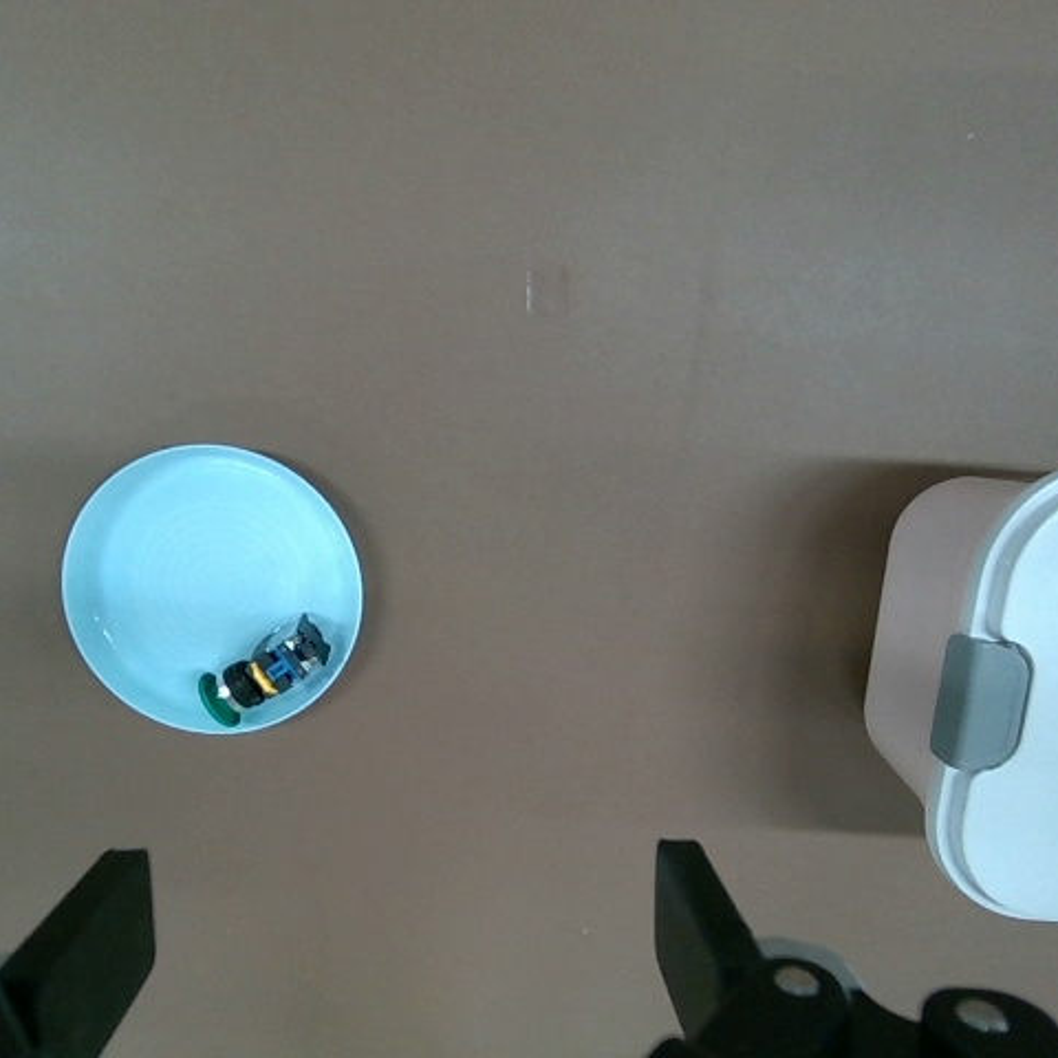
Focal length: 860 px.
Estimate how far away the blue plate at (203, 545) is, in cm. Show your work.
Real span ≈ 18.6 cm
Opposite edges: (62, 589), (362, 589)
Span in the image = 362 − 62 = 300 px
Depth = focal length × real span / span in the image = 860 × 18.6 / 300 = 53.3 cm
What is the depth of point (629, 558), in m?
0.541
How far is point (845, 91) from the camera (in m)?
0.487
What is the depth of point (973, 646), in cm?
39.4
